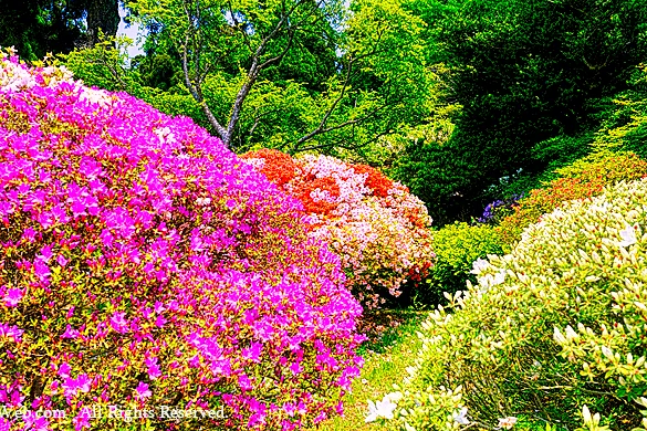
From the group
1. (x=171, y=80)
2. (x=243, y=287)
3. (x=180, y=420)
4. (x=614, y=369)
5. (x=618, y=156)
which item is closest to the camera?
(x=614, y=369)

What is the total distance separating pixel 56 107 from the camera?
315cm

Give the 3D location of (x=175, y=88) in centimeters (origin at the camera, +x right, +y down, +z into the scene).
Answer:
(-470, -402, 1622)

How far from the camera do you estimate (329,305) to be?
3567 mm

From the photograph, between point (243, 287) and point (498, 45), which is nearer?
point (243, 287)

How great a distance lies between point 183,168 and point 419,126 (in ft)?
35.9

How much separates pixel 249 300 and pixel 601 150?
8360mm

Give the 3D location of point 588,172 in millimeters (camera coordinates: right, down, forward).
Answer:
(4031, -650, 8059)

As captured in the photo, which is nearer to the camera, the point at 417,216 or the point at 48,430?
the point at 48,430

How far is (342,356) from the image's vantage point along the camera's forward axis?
3.56 m

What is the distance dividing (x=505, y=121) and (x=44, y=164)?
37.2 ft

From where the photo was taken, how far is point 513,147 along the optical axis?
1231cm

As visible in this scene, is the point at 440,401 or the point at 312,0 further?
the point at 312,0

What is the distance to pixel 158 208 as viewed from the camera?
10.1 feet

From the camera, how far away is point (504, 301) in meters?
2.40

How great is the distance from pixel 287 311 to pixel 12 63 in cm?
246

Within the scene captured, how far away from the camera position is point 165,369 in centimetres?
252

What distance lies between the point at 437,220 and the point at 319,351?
11088 mm

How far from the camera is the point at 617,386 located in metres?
1.92

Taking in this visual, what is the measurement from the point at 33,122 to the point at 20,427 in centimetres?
173

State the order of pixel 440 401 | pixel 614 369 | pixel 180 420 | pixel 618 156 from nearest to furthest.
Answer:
pixel 614 369
pixel 440 401
pixel 180 420
pixel 618 156

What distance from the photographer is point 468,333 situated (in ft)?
7.90

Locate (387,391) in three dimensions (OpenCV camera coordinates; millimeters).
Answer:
(660, 1825, 5444)
